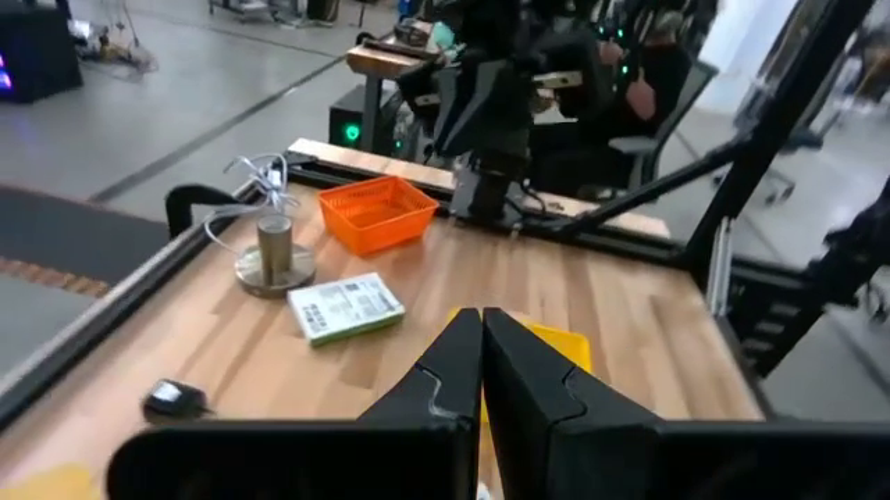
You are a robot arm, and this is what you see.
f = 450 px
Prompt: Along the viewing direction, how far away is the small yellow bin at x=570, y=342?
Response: 52 cm, roughly.

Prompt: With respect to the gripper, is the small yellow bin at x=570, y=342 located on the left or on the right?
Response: For the small yellow bin at x=570, y=342, it's right.

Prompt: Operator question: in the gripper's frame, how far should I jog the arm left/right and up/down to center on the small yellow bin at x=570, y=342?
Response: Move 13 cm right and 22 cm down.

